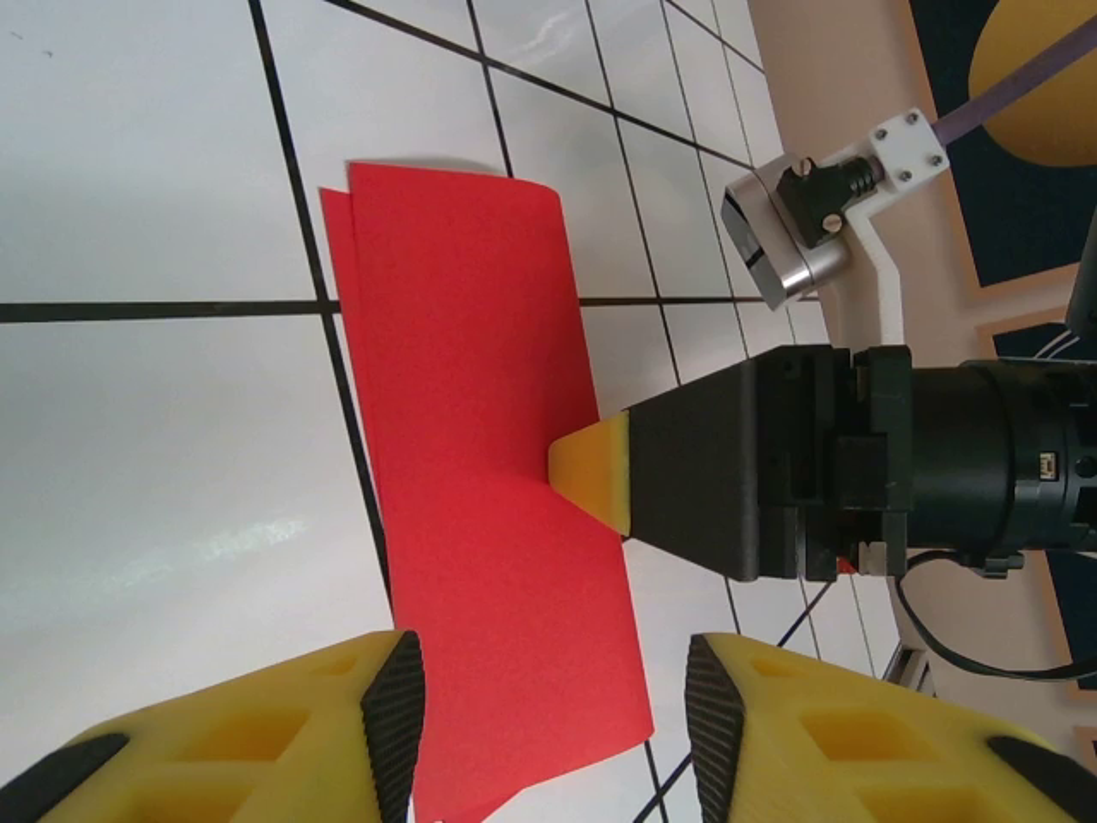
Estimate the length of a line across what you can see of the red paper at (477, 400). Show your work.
Physical size ~ 20.5 cm
Edges: (442, 172), (536, 780)
Apparent size = sqrt((536 - 442)**2 + (780 - 172)**2) = 615 px
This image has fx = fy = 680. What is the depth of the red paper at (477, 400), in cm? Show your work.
Depth = focal length * physical size / apparent size = 680 * 20.5 / 615 = 22.7 cm
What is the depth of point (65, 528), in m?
0.13
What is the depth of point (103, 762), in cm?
6.1
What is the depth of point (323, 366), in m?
0.18
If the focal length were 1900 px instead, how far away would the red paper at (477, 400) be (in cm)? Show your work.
Depth = focal length * physical size / apparent size = 1900 * 20.5 / 615 = 63.3 cm
